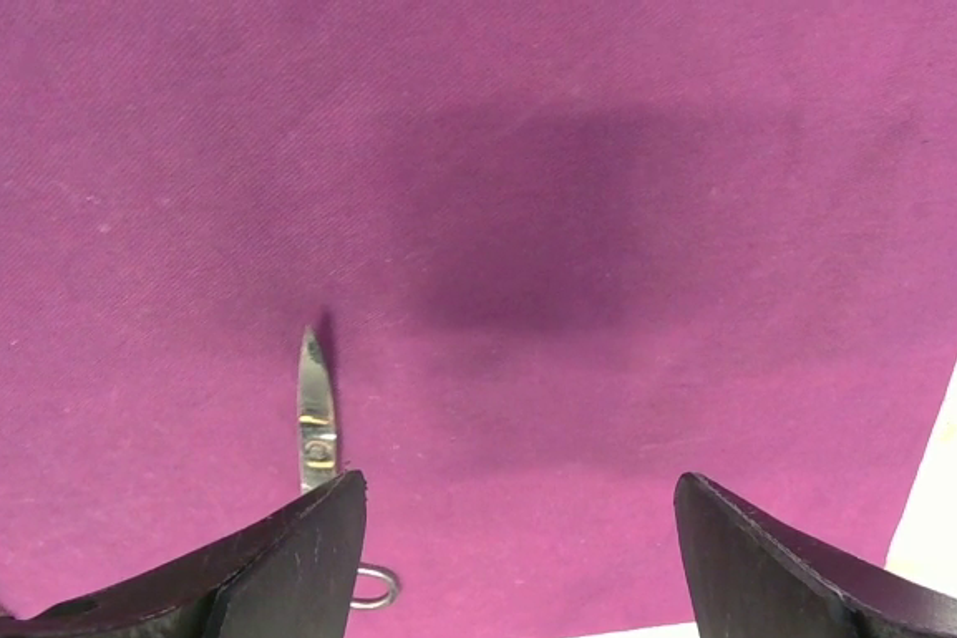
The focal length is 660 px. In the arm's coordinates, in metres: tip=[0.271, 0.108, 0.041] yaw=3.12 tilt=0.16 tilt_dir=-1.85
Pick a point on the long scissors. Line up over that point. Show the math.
Long scissors: at (319, 435)
Where the gripper would land: (515, 396)
Offset right in the picture: about -0.054 m
Offset up in the picture: about -0.012 m
Picture right, in the arm's axes = (cos(yaw), sin(yaw)) = (cos(3.12), sin(3.12)) = (-1.000, 0.022)
Picture up, in the arm's axes = (-sin(yaw), cos(yaw)) = (-0.022, -1.000)
Move = offset right * picture right + offset up * picture up = -0.054 * (-1.000, 0.022) + (-0.012) * (-0.022, -1.000) = (0.054, 0.011) m
Target = tip + move = (0.271, 0.108) + (0.054, 0.011) = (0.325, 0.119) m
Length of the move = sqrt(0.054^2 + 0.011^2) = 0.055 m
Lined up before moving (within 0.02 m)? 0.055 >= 0.02, so no
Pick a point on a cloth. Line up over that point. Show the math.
Cloth: at (617, 247)
Where the gripper would land: (515, 396)
Offset right in the picture: about 0.023 m
Offset up in the picture: about 0.044 m
Picture right, in the arm's axes = (cos(yaw), sin(yaw)) = (cos(3.12), sin(3.12)) = (-1.000, 0.022)
Picture up, in the arm's axes = (-sin(yaw), cos(yaw)) = (-0.022, -1.000)
Move = offset right * picture right + offset up * picture up = 0.023 * (-1.000, 0.022) + 0.044 * (-0.022, -1.000) = (-0.024, -0.043) m
Target = tip + move = (0.271, 0.108) + (-0.024, -0.043) = (0.247, 0.065) m
Length of the move = sqrt((-0.024)^2 + (-0.043)^2) = 0.049 m
Lined up before moving (within 0.02 m)? 0.049 >= 0.02, so no
